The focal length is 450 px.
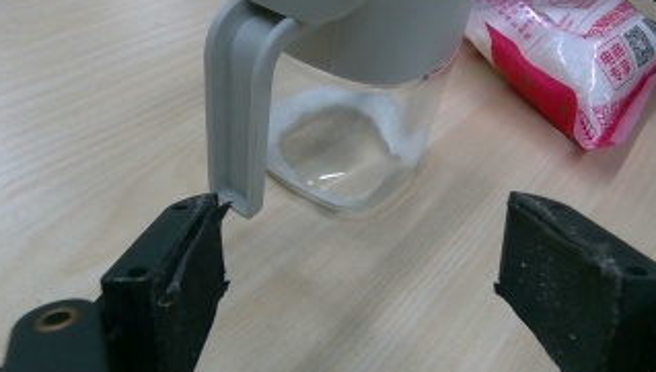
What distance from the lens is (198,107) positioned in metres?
0.237

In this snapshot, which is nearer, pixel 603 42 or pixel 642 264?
pixel 642 264

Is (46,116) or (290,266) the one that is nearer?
(290,266)

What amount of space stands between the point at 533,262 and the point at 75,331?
0.264 feet

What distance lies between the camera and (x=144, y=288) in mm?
65

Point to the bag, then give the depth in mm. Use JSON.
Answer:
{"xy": [580, 56], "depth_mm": 232}

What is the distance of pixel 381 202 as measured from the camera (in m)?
0.200

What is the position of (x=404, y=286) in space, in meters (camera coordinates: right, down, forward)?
(0.029, 0.039, 0.171)

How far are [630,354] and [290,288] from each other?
11.5cm

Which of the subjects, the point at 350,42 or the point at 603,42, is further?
the point at 603,42

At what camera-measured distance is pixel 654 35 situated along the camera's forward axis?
0.838 ft

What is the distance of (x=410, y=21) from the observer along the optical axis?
0.132 meters

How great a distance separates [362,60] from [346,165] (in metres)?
0.083

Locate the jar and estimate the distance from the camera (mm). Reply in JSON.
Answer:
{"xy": [354, 128], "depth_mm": 237}

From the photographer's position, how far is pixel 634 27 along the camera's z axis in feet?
0.823

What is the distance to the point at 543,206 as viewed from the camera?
9.0 cm

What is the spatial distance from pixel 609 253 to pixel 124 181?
18.3 centimetres

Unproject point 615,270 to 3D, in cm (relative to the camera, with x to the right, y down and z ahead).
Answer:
(4.4, 1.3, 6.7)

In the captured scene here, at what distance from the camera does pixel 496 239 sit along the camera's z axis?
19.3cm
